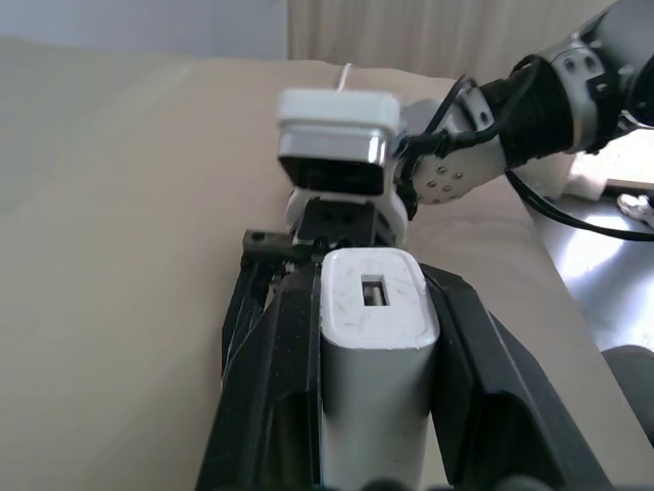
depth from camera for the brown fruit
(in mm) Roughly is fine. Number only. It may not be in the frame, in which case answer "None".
None
Estimate the distance that separates the spot at (x=599, y=20) and the spot at (x=386, y=16). (in mm) Roughly is fine. Number only.
1224
Point to the white charger. It may not be in the frame, in which case answer "None".
(x=373, y=339)
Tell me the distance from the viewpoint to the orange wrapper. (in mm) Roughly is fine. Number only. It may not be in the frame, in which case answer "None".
None
Which object, the spot at (x=639, y=373) or the spot at (x=439, y=400), has more distance to the camera?
spot at (x=639, y=373)
